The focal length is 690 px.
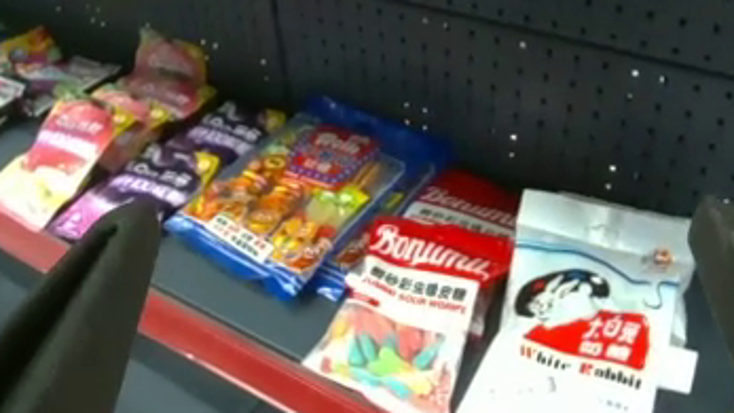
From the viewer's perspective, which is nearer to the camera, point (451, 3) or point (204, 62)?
point (451, 3)

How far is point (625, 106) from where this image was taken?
0.608 metres

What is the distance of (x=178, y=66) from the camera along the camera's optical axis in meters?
0.886

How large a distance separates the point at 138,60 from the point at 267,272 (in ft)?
1.503

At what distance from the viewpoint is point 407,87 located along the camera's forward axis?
0.722 meters

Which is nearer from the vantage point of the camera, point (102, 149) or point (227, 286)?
point (227, 286)

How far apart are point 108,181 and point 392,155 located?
0.300 m

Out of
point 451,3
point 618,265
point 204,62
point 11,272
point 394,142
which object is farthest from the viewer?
point 11,272

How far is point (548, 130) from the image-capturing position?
66.3 centimetres

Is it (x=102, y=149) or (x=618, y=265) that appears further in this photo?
(x=102, y=149)

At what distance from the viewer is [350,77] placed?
29.71 inches

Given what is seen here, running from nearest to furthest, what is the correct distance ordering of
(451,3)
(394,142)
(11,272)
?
1. (451,3)
2. (394,142)
3. (11,272)

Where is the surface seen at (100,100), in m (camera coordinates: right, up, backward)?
(-0.306, 0.121, -0.812)

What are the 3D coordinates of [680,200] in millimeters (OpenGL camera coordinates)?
(285, 5, -631)

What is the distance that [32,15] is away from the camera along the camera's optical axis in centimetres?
102.8

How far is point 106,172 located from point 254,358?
310mm

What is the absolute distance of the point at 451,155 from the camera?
740mm

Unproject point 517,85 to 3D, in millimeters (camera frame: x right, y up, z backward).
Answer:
(140, 110, -651)

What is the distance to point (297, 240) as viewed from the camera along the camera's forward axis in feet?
2.045

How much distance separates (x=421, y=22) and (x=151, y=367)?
0.669 metres

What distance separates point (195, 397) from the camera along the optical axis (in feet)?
3.251

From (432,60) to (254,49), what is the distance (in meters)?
0.230

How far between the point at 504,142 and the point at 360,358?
0.280 m
